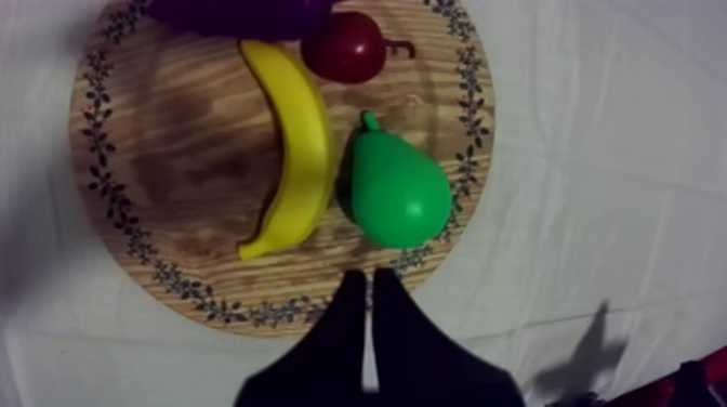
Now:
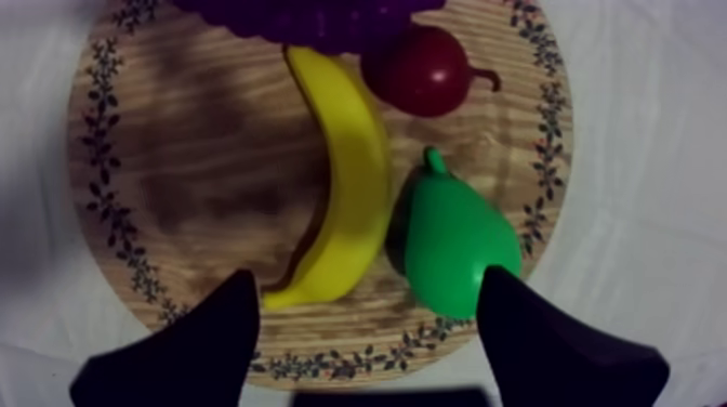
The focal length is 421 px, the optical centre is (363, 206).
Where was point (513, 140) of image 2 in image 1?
[438, 99]
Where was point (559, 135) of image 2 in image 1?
[480, 91]
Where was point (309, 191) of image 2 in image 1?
[269, 156]
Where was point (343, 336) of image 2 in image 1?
[311, 281]
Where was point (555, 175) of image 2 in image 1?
[481, 126]
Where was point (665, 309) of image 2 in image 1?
[623, 250]
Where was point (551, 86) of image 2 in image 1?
[466, 50]
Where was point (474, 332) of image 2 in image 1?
[427, 272]
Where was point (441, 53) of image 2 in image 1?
[360, 31]
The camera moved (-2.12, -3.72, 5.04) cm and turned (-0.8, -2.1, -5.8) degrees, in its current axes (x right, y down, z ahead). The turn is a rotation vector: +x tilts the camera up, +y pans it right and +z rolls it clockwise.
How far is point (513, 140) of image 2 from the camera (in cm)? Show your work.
In image 1: (438, 99)
Lens distortion: too large to triangulate
Depth by eye ~ 26.2 cm
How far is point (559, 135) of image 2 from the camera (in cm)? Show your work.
In image 1: (480, 91)
Lens distortion: too large to triangulate
Depth by eye ~ 26.5 cm
